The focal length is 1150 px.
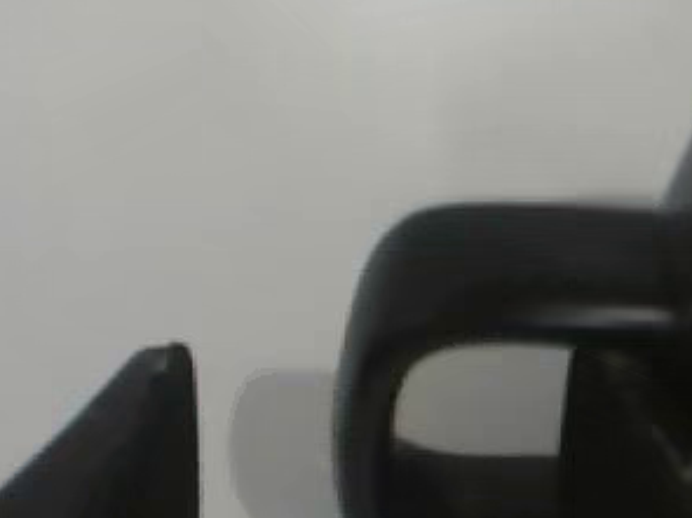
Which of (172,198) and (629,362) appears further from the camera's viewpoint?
(172,198)

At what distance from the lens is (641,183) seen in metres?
0.208

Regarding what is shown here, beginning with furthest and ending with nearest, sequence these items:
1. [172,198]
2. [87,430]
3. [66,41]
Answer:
1. [66,41]
2. [172,198]
3. [87,430]

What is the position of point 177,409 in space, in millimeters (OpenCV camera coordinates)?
(-15, 14, 108)

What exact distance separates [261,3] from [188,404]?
0.468 feet

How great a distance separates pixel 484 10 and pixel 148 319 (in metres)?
0.101

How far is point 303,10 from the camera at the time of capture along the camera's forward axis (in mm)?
238

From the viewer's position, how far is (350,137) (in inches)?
8.43

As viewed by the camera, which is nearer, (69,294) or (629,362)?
(629,362)

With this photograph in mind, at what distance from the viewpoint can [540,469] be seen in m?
0.141

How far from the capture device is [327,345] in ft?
0.606

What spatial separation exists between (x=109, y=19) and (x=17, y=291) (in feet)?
0.229

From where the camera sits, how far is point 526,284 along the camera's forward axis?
0.336 feet

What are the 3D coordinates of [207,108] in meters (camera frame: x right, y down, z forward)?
(-0.026, -0.029, 0.218)

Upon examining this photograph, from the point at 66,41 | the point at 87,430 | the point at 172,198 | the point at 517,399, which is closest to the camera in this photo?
the point at 87,430

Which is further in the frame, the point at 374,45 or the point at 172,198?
the point at 374,45

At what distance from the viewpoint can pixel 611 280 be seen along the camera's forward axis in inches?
4.02

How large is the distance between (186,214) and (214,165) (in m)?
0.012

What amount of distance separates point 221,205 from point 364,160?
2.8 cm

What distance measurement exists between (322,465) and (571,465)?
0.204 feet

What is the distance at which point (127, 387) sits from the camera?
0.107 meters

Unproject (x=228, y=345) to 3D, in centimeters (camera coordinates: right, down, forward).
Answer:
(-1.8, 1.3, 18.4)

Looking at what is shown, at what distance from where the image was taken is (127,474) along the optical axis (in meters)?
0.093
